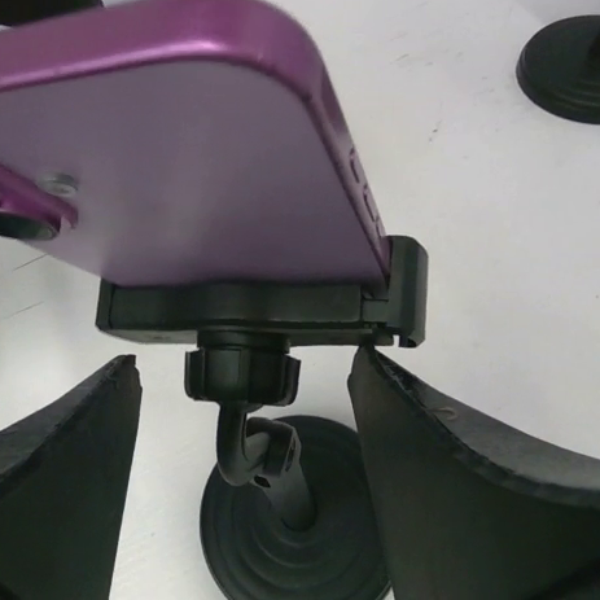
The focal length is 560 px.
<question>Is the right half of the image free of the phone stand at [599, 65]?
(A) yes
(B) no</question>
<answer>B</answer>
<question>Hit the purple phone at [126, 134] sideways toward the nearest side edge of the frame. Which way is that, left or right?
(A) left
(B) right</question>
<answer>A</answer>
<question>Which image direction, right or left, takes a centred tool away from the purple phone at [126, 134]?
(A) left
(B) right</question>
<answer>B</answer>
